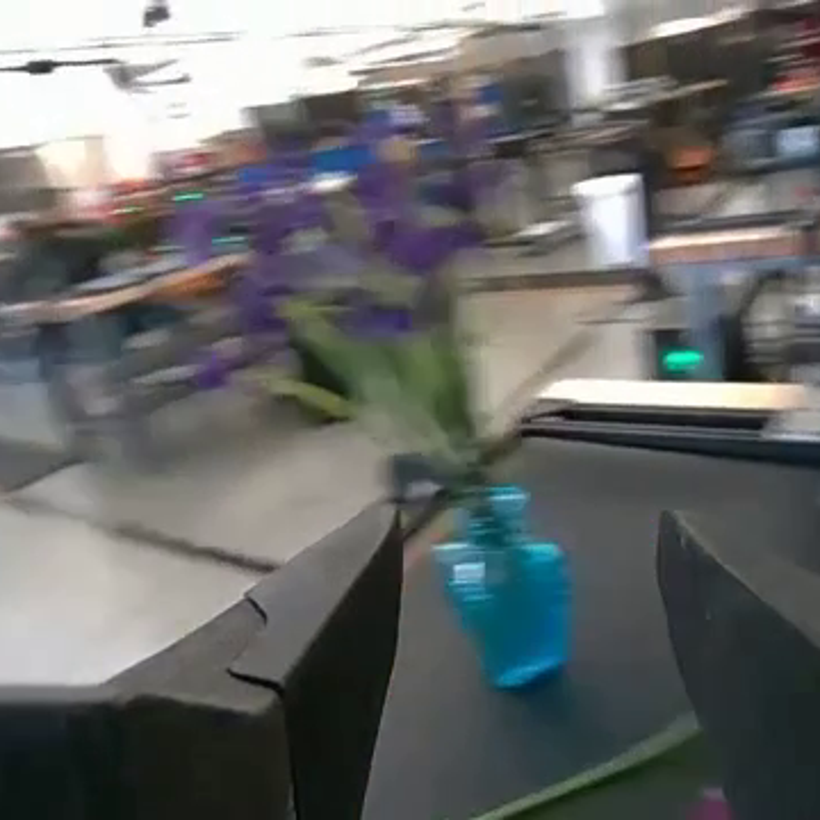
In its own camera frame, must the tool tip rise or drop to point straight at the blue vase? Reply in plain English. Looks like down.
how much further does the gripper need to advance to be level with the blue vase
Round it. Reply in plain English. Close to 32 centimetres.
